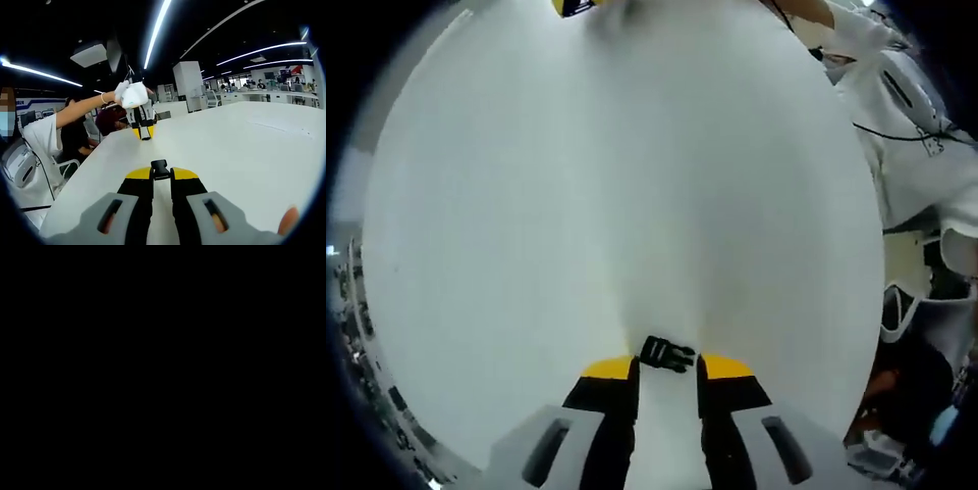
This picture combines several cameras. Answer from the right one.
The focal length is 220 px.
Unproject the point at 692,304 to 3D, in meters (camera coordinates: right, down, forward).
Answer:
(0.018, 0.028, 0.123)

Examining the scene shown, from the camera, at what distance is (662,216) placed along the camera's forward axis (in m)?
0.120

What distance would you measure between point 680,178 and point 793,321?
0.398 ft

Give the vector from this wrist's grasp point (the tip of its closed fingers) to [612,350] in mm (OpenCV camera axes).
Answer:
(-29, 8, 0)

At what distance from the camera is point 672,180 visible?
0.118 metres

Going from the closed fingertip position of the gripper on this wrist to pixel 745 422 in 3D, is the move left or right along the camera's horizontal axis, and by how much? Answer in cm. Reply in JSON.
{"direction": "right", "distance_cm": 3.1}

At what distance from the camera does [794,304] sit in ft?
0.411

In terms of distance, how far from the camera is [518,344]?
12.3 cm

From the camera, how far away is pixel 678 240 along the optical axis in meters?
0.121

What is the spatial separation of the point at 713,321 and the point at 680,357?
3.0cm

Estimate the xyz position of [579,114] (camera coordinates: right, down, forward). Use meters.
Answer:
(-0.055, -0.095, 0.113)

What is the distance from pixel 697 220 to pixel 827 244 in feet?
0.330

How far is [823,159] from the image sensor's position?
0.390ft

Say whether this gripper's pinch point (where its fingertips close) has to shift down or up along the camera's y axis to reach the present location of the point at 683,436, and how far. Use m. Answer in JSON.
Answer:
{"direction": "down", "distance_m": 0.096}

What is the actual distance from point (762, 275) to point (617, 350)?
0.335 ft

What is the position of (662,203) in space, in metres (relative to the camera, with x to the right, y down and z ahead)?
(0.000, -0.030, 0.119)

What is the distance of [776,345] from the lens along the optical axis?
12.7 centimetres

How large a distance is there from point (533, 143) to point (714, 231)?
0.135m

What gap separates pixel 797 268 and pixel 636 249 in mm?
105

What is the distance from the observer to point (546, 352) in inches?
4.87

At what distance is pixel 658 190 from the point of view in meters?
0.118

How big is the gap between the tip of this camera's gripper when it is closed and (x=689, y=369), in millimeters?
30
